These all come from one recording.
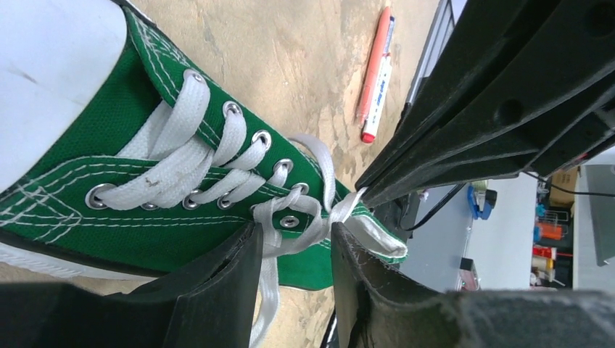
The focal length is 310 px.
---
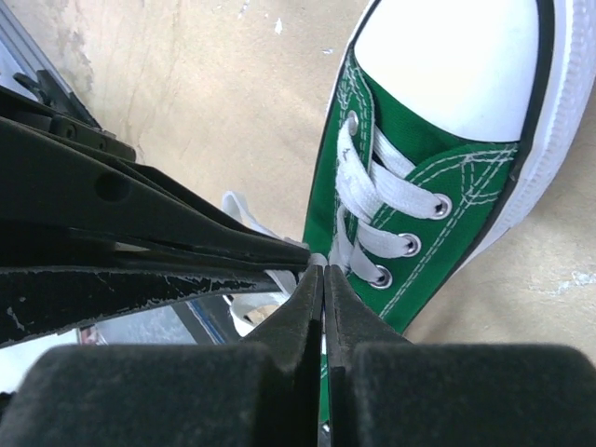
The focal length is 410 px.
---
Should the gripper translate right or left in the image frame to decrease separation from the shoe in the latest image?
right
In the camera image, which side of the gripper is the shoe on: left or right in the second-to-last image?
left
